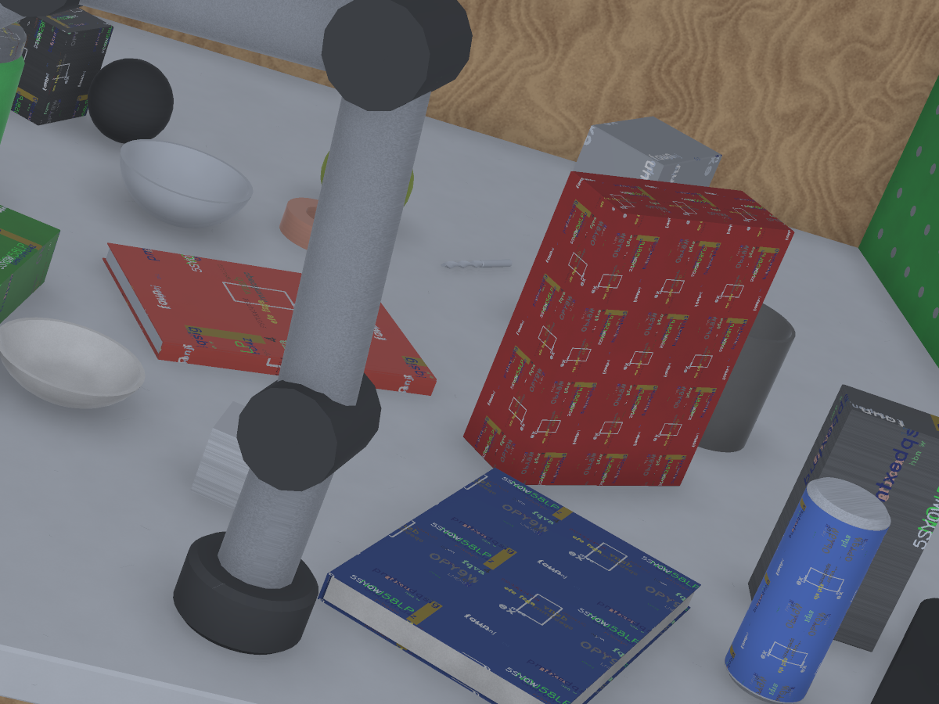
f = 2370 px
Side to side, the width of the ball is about 0.07 metres.
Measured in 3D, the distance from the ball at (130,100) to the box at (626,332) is 0.49 metres.
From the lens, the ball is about 1.81 metres away.
